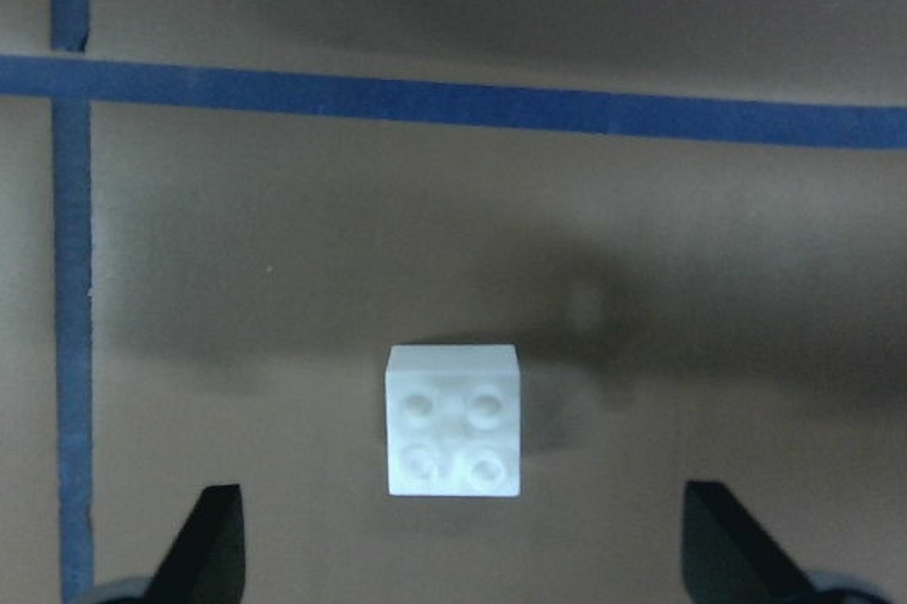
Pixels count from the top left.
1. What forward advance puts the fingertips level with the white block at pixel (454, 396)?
1.2cm.
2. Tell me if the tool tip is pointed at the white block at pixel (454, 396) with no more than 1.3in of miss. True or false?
True.
